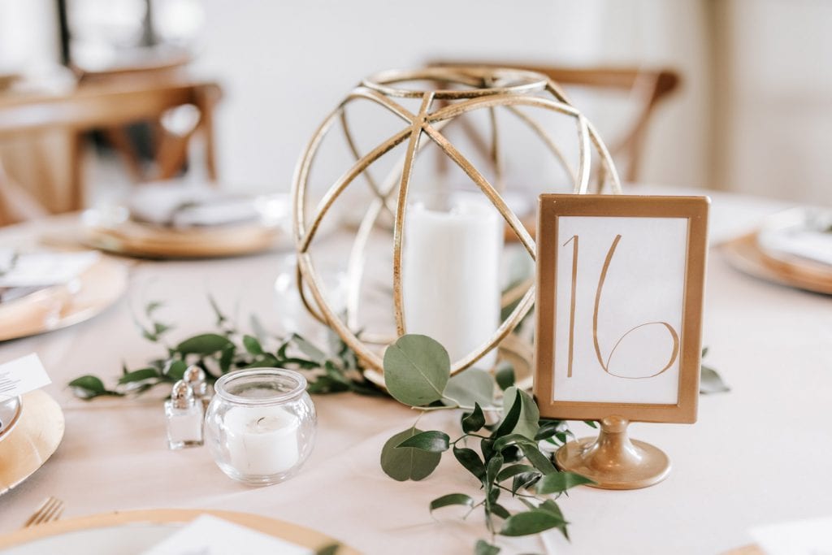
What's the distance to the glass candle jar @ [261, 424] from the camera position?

Estimated at 3.7 ft.

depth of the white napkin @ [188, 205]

The depth is 6.0 ft.

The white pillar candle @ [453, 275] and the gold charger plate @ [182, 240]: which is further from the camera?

I think the gold charger plate.

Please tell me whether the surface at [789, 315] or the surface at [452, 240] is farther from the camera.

That's the surface at [789, 315].

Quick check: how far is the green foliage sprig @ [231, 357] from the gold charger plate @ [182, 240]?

1.6 ft

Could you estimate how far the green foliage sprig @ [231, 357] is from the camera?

Its depth is about 4.3 ft.

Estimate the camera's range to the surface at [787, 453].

3.9 ft, roughly.

